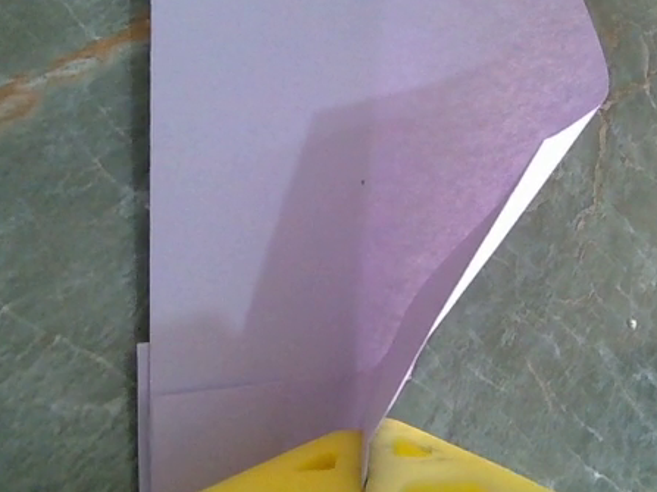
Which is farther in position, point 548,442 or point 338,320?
point 548,442

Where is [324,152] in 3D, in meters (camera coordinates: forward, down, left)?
(0.126, -0.021, 0.001)

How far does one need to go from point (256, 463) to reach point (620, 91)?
7.90 inches

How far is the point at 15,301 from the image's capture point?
8.8cm

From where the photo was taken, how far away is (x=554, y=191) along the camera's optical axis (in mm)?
172

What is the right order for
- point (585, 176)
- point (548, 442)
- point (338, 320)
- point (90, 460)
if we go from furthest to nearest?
point (585, 176), point (548, 442), point (338, 320), point (90, 460)

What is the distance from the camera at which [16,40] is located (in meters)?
0.101

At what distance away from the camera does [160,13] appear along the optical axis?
11.7cm

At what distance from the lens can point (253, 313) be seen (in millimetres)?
106

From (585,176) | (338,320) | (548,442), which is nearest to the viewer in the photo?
(338,320)

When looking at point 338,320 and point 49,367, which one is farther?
point 338,320

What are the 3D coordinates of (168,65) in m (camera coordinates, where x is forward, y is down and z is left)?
(0.114, -0.035, 0.031)

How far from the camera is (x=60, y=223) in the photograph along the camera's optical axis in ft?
0.312

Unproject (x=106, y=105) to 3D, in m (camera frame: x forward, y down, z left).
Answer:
(0.106, -0.025, 0.040)

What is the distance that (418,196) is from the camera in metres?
0.137

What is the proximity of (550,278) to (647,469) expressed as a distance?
0.059 m

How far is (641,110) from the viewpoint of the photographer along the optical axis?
0.223m

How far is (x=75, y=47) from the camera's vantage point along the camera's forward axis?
106mm

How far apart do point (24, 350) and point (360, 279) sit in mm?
62

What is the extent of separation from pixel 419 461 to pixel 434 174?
0.268 feet

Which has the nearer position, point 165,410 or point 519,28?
point 165,410
